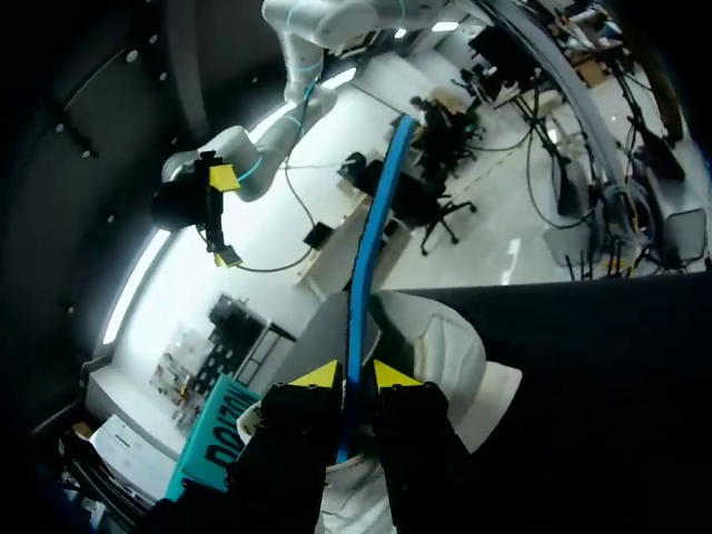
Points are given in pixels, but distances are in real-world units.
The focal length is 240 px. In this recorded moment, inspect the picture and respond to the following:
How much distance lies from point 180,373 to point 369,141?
4429mm

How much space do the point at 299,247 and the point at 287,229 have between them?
0.28 meters

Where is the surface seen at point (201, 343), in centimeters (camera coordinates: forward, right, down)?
(223.1, -181.1, 82.0)

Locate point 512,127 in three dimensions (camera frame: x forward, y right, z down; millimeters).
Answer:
(2139, 2045, -1917)

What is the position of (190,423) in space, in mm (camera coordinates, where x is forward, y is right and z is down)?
(2111, -2271, 2055)

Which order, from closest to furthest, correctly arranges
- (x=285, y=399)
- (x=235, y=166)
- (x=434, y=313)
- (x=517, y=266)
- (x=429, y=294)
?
1. (x=285, y=399)
2. (x=434, y=313)
3. (x=429, y=294)
4. (x=235, y=166)
5. (x=517, y=266)

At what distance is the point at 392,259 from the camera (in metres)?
2.78

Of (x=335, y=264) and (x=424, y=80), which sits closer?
(x=335, y=264)

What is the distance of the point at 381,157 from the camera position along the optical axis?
341.3 centimetres

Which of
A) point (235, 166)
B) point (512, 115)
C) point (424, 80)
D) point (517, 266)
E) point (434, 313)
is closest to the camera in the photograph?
point (434, 313)

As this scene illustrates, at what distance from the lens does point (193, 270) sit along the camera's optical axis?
95.38 inches

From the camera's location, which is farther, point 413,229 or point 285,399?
point 413,229

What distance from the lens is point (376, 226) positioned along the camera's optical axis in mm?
93

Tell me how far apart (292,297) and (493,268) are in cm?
225.6

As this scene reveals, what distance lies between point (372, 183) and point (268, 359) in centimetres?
238.0

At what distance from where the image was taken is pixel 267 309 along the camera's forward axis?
267.8cm

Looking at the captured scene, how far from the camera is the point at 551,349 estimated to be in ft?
0.40

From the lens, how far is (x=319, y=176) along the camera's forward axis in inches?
120.99

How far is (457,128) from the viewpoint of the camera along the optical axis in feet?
9.35

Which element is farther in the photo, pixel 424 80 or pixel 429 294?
pixel 424 80

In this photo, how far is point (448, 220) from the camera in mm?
2171

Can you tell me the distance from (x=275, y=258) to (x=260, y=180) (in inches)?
96.04

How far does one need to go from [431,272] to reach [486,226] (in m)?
0.59
